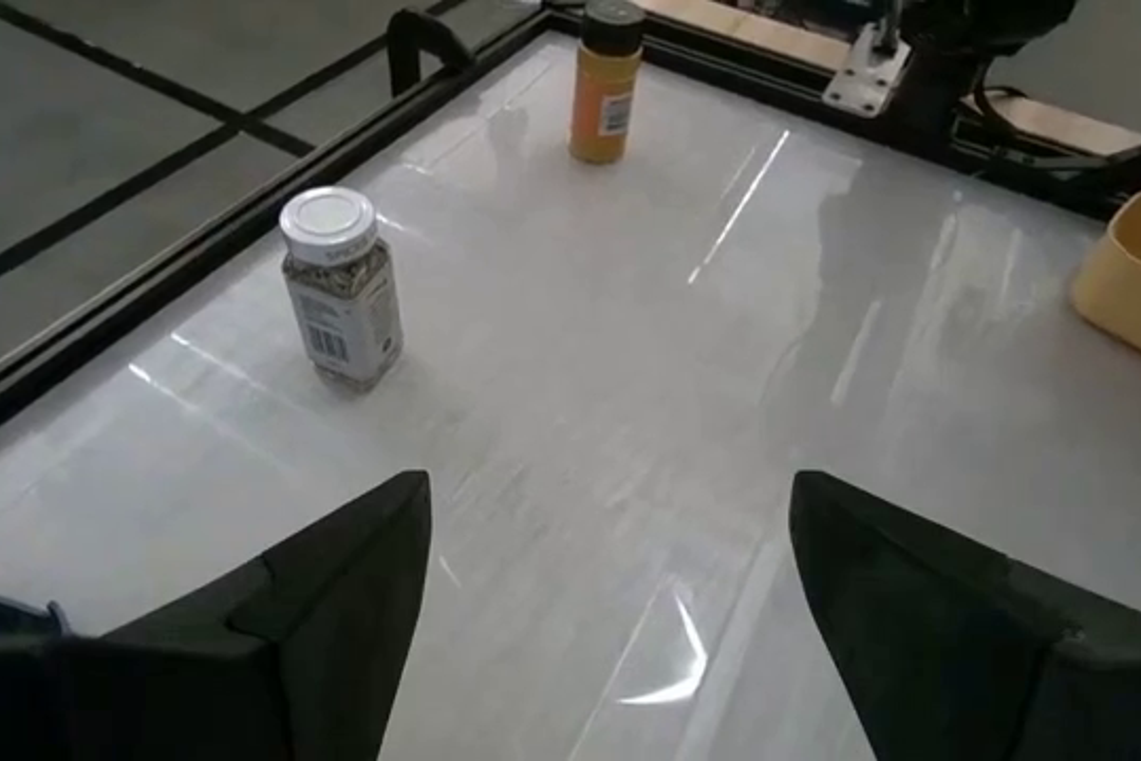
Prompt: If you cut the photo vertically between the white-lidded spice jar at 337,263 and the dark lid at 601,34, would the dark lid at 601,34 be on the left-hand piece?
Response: no

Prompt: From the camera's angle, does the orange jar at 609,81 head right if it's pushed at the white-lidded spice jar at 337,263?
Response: no

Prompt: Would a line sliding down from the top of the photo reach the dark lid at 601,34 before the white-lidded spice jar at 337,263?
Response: yes

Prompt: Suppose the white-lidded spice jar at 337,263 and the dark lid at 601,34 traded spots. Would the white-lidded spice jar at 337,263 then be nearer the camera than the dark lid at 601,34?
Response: no

